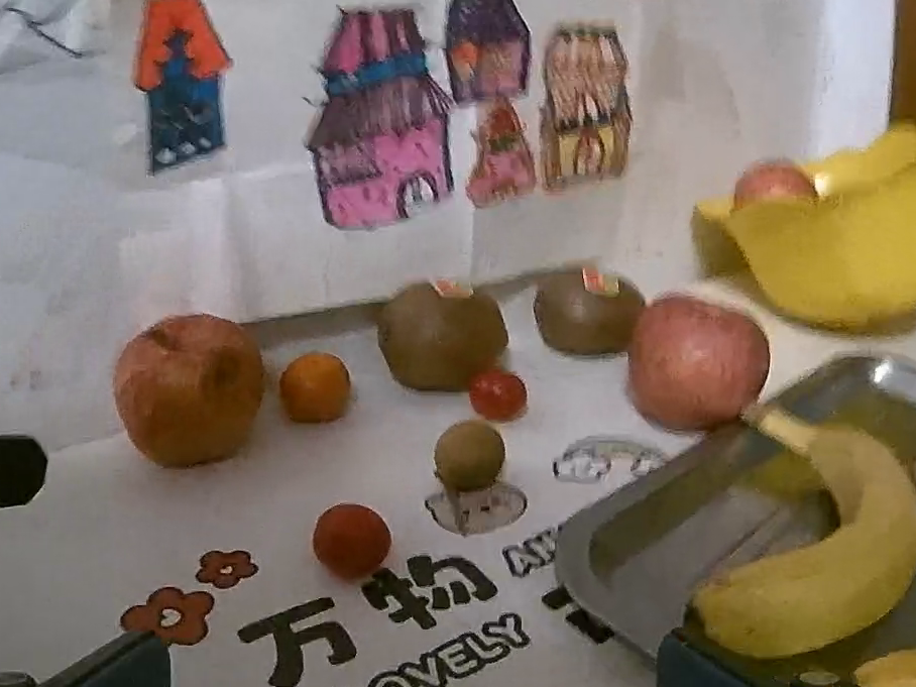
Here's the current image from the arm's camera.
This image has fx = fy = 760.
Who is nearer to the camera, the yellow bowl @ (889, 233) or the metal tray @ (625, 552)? The metal tray is nearer the lens.
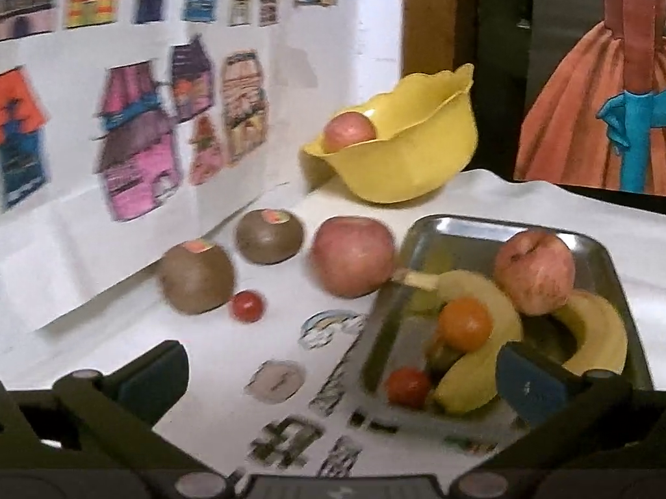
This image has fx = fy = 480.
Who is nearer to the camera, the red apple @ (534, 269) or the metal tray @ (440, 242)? The red apple is nearer the lens.
